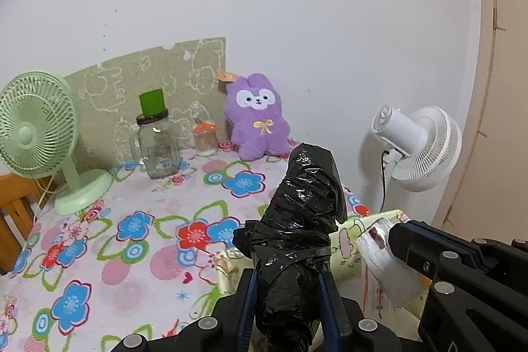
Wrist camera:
the purple plush toy aperture needed (mm): 116
depth at the purple plush toy (mm): 521
the purple plush toy near column 254, row 109 to the green lid near column 151, row 102 dist (mm): 223
depth reading for the green lid (mm): 410
